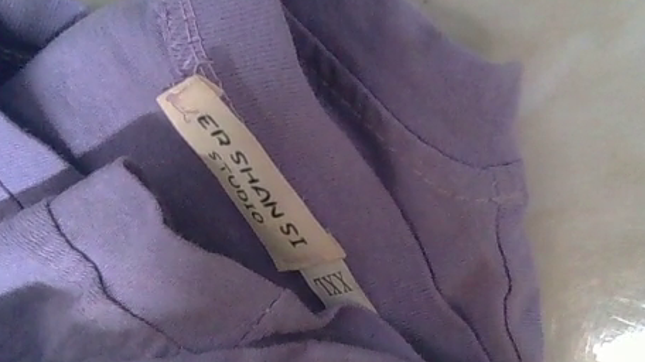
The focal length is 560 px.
At full length, the white sewn label at pixel 251,193 measures close to 4 cm.
